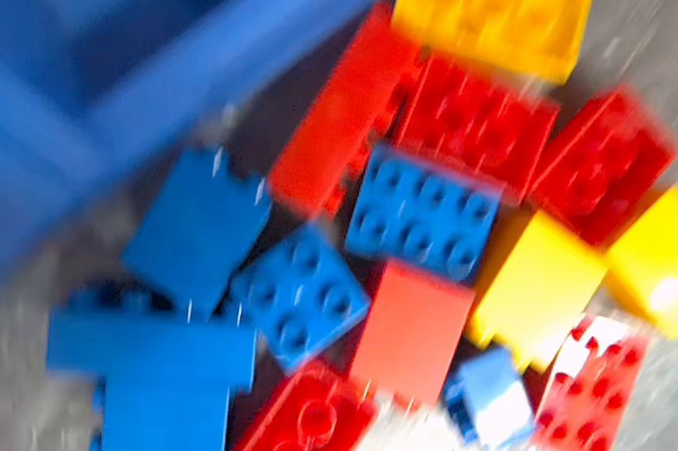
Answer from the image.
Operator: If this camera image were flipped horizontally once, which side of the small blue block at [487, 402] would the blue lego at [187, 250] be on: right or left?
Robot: right
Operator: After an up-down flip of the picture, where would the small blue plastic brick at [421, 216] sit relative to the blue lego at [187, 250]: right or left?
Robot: right
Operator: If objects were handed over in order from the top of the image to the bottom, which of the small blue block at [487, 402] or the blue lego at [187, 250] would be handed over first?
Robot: the blue lego
